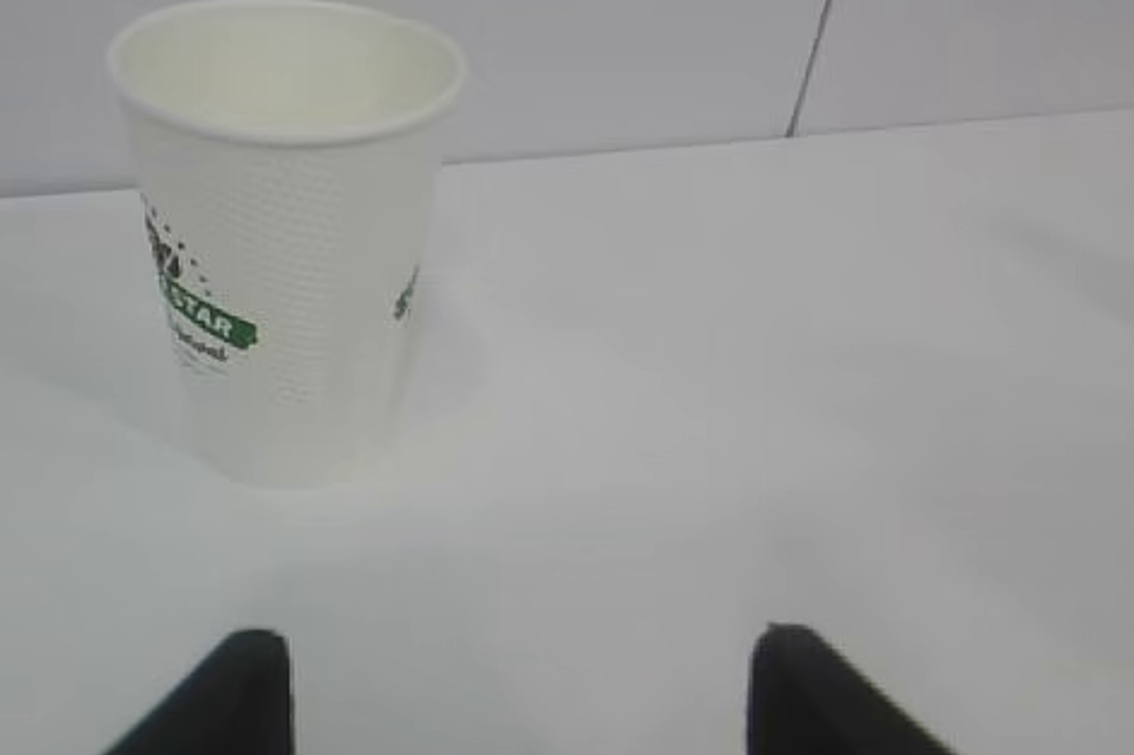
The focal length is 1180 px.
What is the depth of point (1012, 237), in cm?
53.5
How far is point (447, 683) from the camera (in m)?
0.289
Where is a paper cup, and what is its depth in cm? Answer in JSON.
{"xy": [290, 237], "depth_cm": 28.0}
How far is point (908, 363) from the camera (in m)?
0.436
